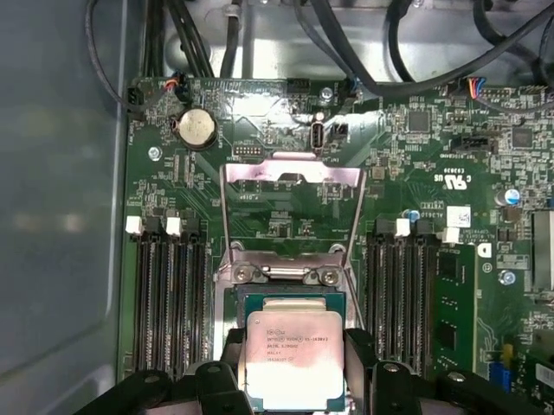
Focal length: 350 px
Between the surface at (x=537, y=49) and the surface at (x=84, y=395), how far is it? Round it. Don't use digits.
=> thirty centimetres
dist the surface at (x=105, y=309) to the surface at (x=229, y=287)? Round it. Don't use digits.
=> six centimetres
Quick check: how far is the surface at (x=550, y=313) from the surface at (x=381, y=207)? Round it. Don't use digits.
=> eleven centimetres
